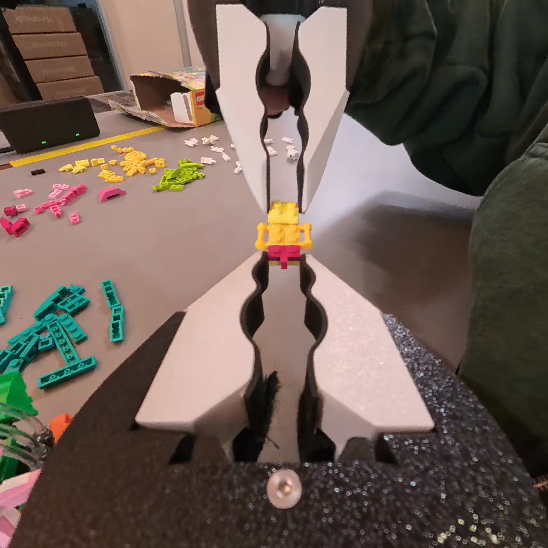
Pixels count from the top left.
please estimate depth for the small yellow-and-magenta lego assembly seen at (x=283, y=237)
I need it in millimetres. Tell me briefly.

Looks like 151 mm.

How far apart are the green sleeve seen at (x=460, y=50) and the small yellow-and-magenta lego assembly seen at (x=283, y=237) in real space, point to point, in millimetres? Answer in a sentence.

It's about 224 mm.

Along the viewing direction, how far away is the green sleeve seen at (x=460, y=50), in millimetres? Tell me briefly.

Roughly 232 mm from the viewpoint.

Please compute the straight-line distance between the point at (x=34, y=348) and the point at (x=315, y=244). I need it in millimetres. Tell me briefly.

Straight line: 244 mm.

